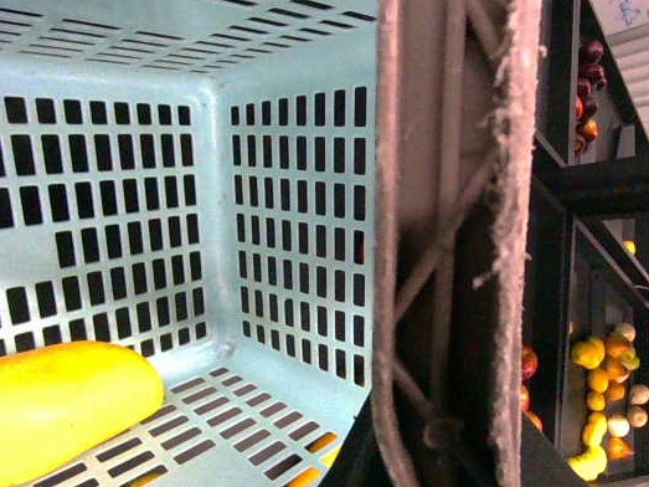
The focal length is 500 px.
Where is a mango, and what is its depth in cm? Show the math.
Pixel: (62, 413)
Opposite edges: (52, 345), (79, 453)
Size in pixels = √((79 − 52)² + (453 − 345)²) = 111 px
Actual size ≈ 6.0 cm
Depth = focal length × actual size / size in pixels = 500 × 6.0 / 111 = 27.0 cm
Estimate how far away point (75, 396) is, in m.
0.26
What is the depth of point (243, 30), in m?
0.23
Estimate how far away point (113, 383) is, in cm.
27.3
